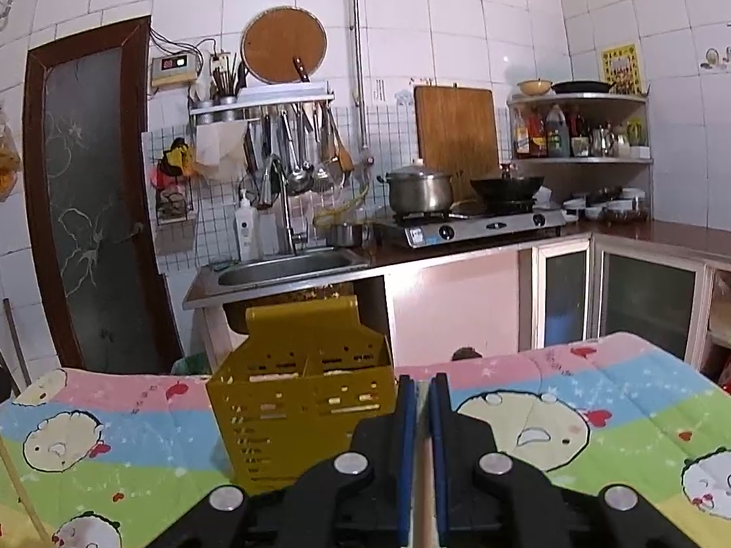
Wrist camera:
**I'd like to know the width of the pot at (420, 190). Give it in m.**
0.230 m

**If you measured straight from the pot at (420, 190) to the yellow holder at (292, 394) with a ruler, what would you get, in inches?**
47.8 in

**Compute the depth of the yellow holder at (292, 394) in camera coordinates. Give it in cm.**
29.0 cm

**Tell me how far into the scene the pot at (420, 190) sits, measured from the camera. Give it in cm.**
142.9 cm

